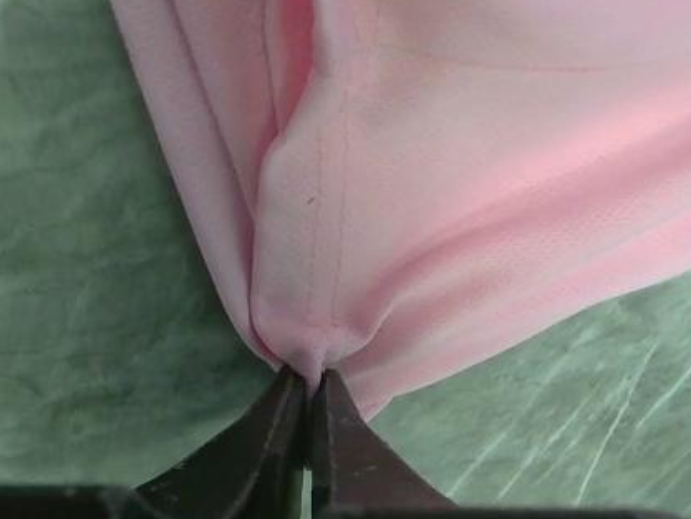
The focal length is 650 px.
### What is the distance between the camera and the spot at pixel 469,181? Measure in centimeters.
Looks like 14.7 centimeters.

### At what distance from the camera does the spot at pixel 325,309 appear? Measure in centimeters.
That's 14.1 centimeters.

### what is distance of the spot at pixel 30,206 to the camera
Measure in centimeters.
10.5 centimeters, roughly.

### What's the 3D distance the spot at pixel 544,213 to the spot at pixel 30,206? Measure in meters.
Roughly 0.113 meters.

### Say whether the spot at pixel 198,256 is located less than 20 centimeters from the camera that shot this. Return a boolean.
True

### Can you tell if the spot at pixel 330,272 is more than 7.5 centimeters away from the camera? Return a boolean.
True

